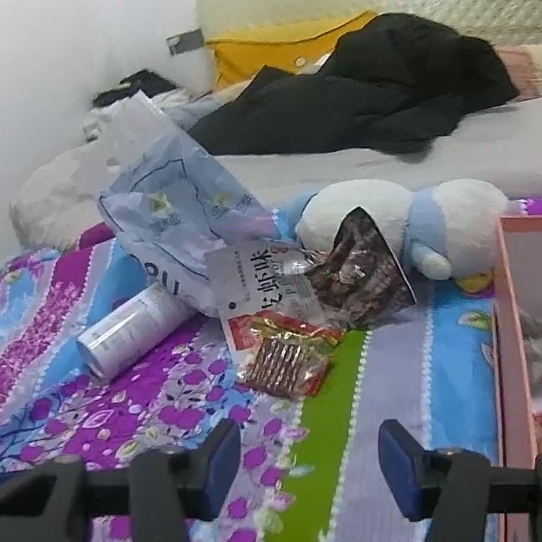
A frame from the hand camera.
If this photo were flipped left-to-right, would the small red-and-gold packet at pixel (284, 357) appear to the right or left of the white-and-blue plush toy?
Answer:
right
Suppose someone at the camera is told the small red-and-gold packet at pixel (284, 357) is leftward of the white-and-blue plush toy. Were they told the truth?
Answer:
yes
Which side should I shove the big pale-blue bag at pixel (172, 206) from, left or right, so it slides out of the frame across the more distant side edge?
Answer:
left
